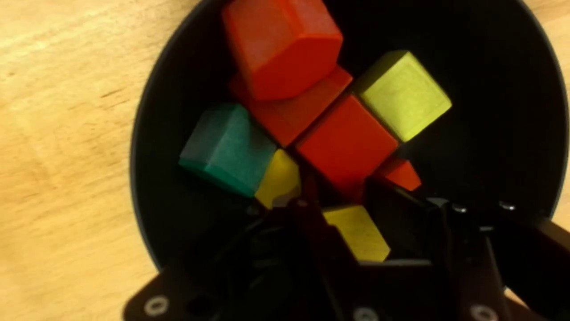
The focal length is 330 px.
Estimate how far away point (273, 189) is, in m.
0.163
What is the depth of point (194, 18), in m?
0.112
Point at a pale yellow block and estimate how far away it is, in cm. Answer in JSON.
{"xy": [279, 185], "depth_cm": 16.3}
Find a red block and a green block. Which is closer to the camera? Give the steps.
Red block: at (283, 34), depth ≈ 11.9 cm
Green block: at (228, 150), depth ≈ 14.4 cm
Compare the depths: 11.9 < 14.4
Closer: red block
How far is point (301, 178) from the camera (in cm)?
15.9
